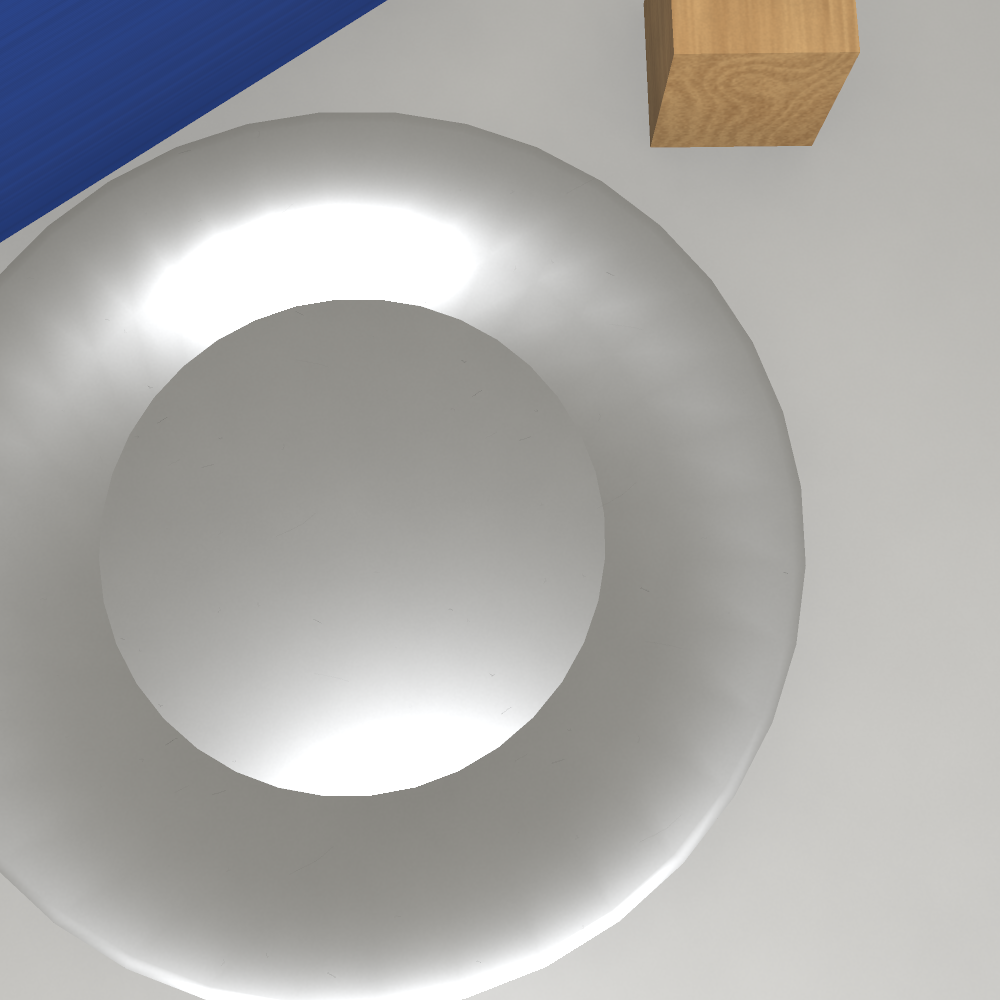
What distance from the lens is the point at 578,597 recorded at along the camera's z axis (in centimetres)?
31.0

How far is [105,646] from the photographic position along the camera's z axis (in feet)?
1.003

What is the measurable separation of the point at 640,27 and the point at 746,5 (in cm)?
5.6

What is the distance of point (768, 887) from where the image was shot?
0.299m

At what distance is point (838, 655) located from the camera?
311 millimetres

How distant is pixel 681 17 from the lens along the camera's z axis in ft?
0.981

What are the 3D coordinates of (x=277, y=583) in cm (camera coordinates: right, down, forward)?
(-5.8, 2.2, 31.0)

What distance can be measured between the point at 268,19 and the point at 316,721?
0.188m

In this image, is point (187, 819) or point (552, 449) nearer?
point (187, 819)

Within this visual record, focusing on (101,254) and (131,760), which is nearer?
(131,760)

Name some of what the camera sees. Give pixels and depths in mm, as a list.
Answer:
- cube [745,69]: 304 mm

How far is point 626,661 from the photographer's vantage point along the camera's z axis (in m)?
0.303

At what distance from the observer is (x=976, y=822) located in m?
0.302

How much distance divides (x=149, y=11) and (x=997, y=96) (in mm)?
235

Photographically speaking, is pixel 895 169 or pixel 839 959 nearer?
pixel 839 959

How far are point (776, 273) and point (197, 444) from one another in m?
0.165

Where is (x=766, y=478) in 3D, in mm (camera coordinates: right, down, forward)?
(68, -5, 305)

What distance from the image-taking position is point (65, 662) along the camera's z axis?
0.302 meters
